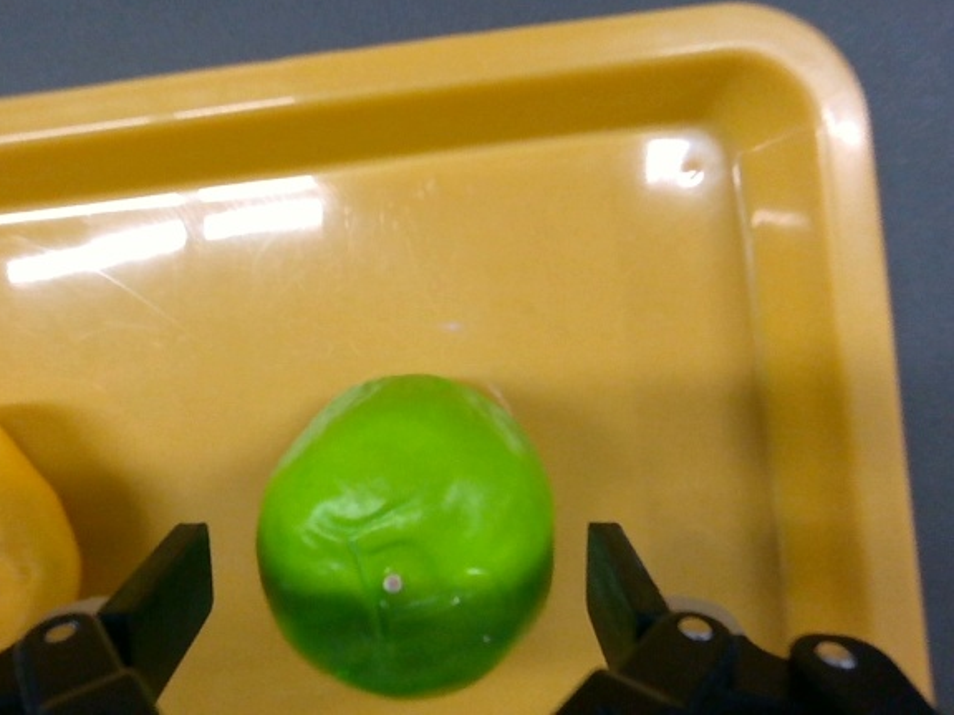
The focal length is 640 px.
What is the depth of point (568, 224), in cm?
19.9
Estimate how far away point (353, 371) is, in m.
0.202
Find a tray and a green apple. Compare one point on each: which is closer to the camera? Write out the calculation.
Tray: at (607, 222), depth ≈ 19.9 cm
Green apple: at (408, 515), depth ≈ 12.6 cm
Compare the depths: 12.6 < 19.9
Answer: green apple
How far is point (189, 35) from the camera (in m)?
0.205
